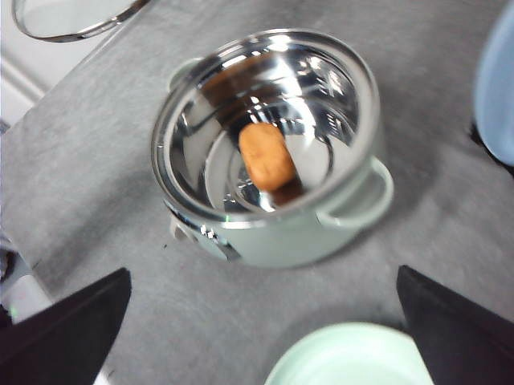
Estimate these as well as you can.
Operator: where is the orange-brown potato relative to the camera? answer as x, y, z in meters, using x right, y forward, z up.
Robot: (0.003, 0.382, 0.035)
